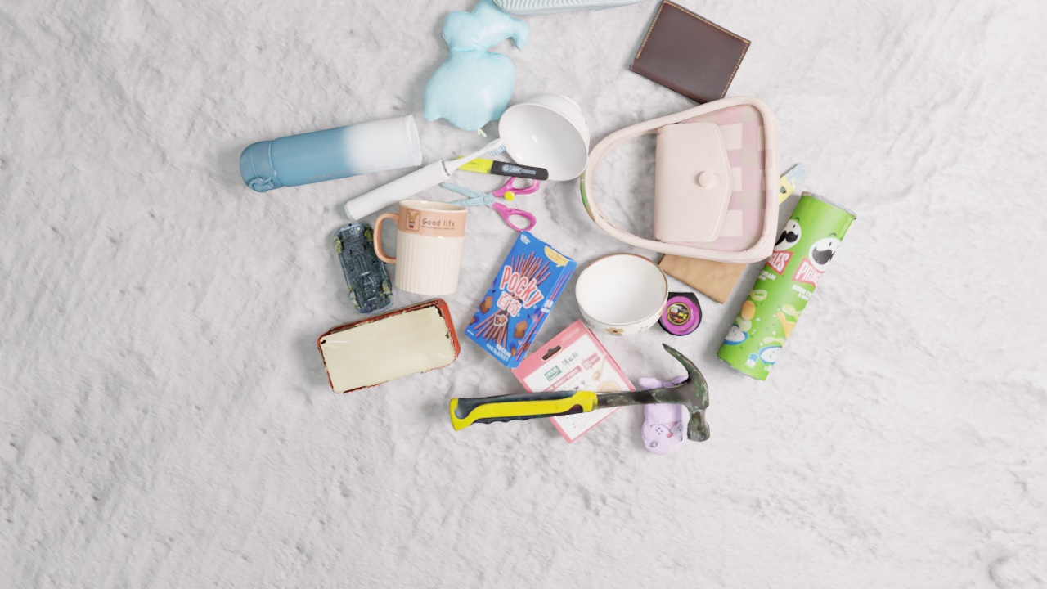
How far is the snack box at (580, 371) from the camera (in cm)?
97.5
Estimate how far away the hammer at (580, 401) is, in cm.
94.0
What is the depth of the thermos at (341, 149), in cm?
93.4
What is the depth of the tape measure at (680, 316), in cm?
96.1
